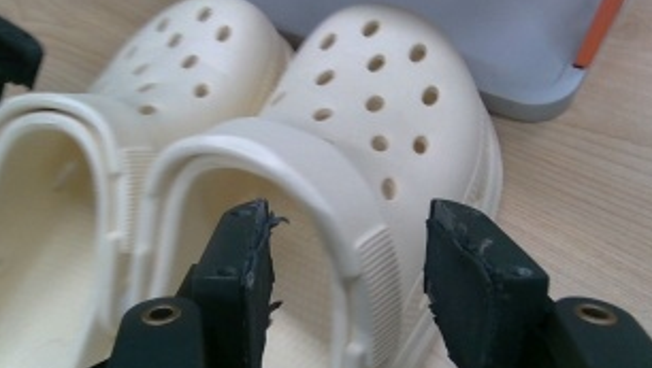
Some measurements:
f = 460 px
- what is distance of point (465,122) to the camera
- about 7.1 inches
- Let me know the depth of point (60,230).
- about 8.8 inches
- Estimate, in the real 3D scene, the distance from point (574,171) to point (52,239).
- about 9.9 inches
